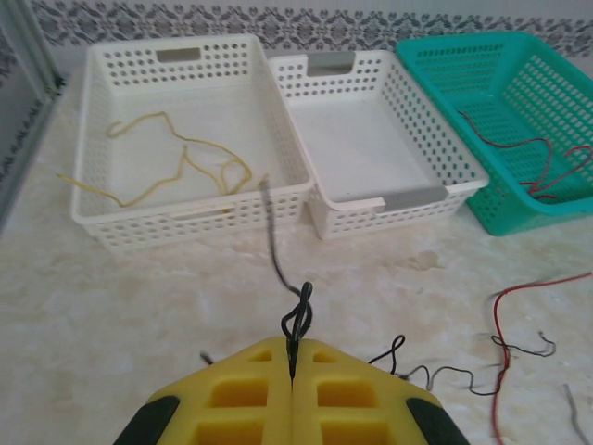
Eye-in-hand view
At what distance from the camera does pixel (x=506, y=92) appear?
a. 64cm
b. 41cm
a. 64cm
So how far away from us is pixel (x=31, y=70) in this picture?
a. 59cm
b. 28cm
a. 59cm
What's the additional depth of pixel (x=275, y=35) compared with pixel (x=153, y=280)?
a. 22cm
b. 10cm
a. 22cm
